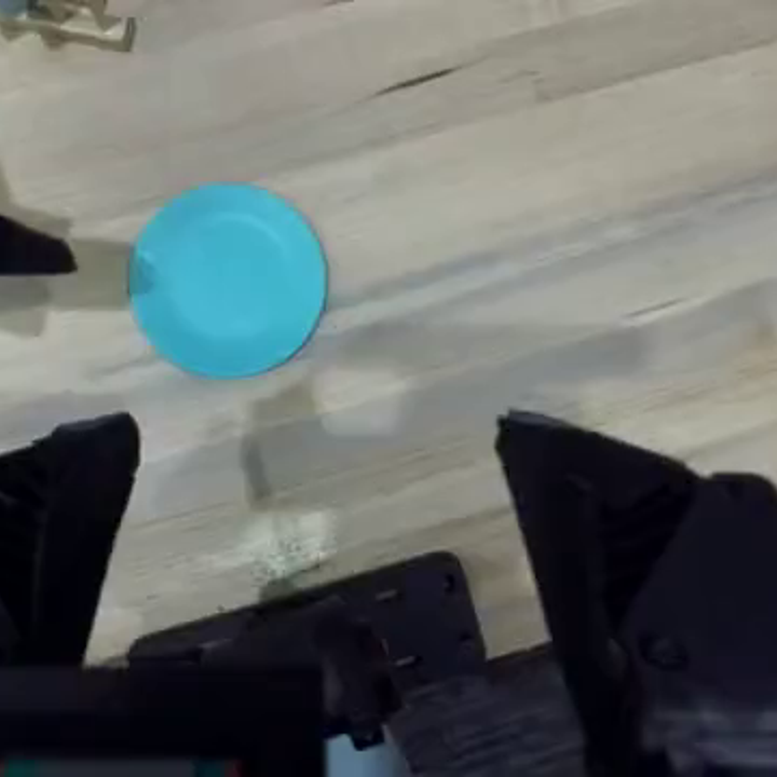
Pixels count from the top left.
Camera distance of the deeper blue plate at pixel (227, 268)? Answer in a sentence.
The deeper blue plate at pixel (227, 268) sits 46.5 centimeters from the camera.
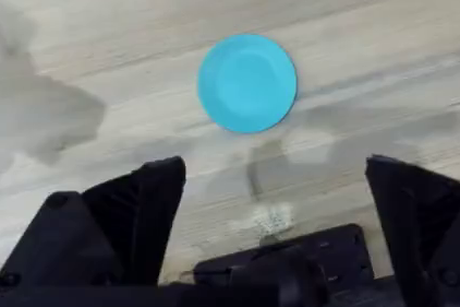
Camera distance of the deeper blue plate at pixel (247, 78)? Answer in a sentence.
The deeper blue plate at pixel (247, 78) sits 46.5 centimeters from the camera.
